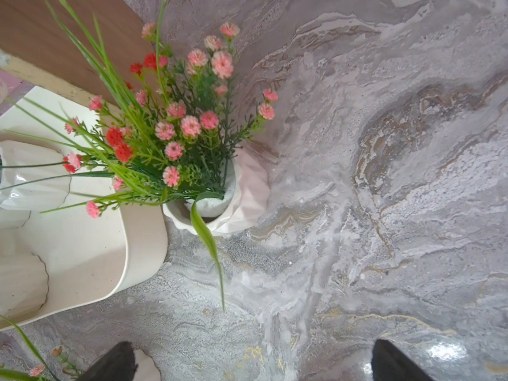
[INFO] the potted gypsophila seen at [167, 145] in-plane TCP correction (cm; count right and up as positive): (-5.1, 5.7)
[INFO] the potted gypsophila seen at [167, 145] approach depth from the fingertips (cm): 8.7
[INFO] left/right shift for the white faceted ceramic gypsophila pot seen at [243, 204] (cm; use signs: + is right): -0.7
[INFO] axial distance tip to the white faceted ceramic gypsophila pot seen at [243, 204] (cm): 13.3
